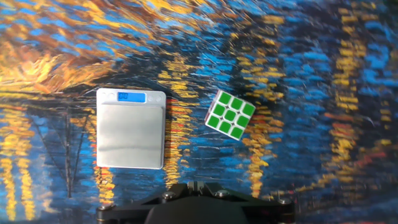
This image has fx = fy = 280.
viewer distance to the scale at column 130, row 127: 44.0 cm
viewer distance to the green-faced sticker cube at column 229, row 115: 40.0 cm
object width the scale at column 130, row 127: 10.6 cm
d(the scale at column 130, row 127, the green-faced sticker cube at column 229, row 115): 15.8 cm
